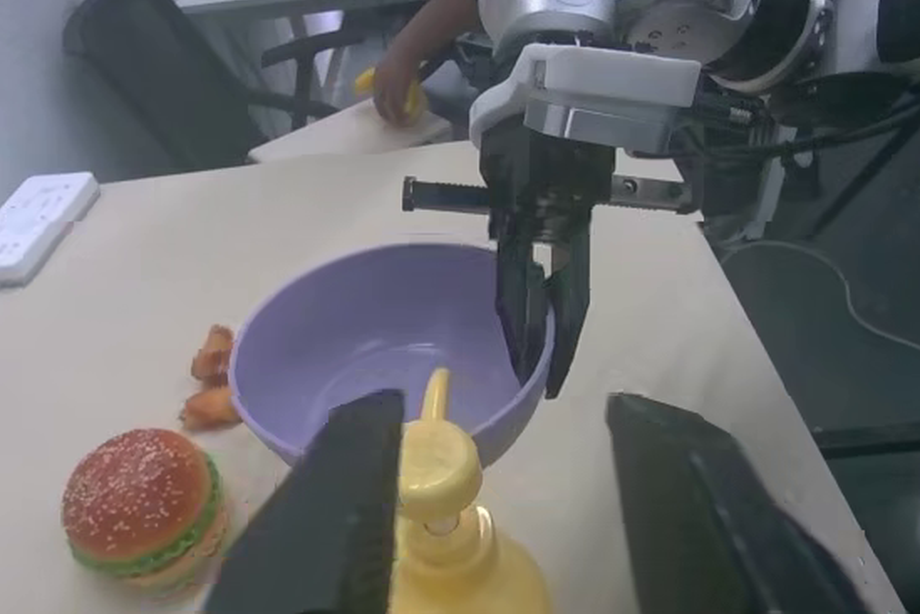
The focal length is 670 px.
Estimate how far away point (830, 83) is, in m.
0.312
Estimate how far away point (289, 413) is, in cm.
28.4
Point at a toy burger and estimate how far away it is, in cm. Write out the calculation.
Location: (136, 507)
Opposite edges: (116, 578), (180, 435)
Apparent span = √((180 − 116)² + (578 − 435)²) = 157 px
Real span ≈ 8.9 cm
Depth = focal length × real span / apparent span = 670 × 8.9 / 157 = 38.0 cm
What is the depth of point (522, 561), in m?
0.235
